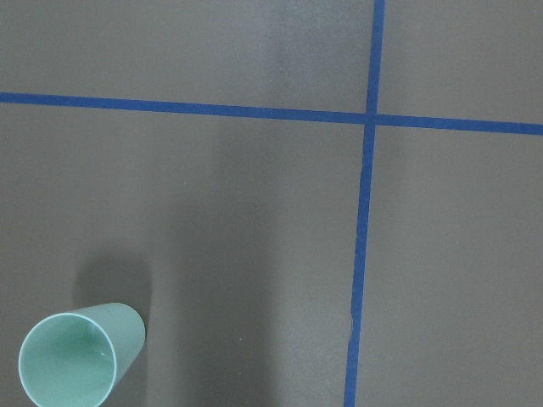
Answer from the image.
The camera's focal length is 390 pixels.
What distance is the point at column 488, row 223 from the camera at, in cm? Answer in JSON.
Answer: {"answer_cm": 36.2}
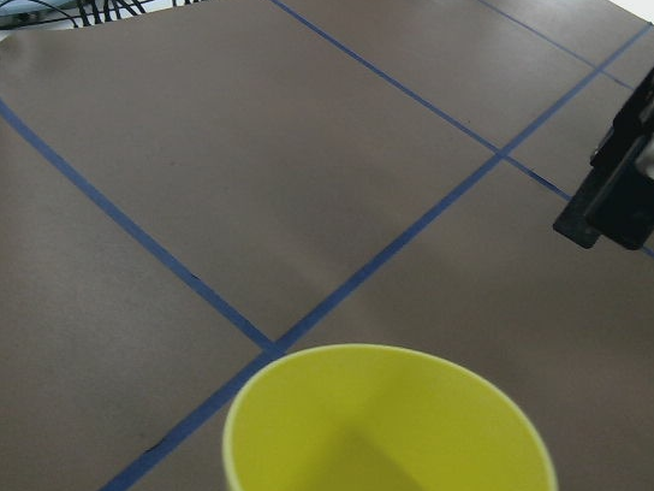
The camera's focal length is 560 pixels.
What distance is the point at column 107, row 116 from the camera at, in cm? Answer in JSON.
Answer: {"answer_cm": 49.9}
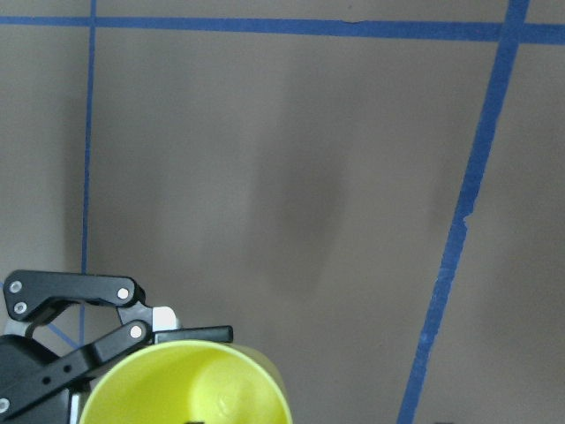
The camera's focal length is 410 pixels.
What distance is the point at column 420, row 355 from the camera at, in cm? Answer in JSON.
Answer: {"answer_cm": 26.5}
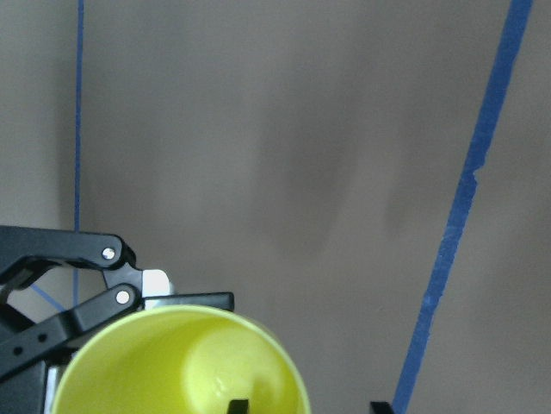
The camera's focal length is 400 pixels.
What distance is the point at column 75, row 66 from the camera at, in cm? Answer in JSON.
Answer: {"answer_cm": 42.3}
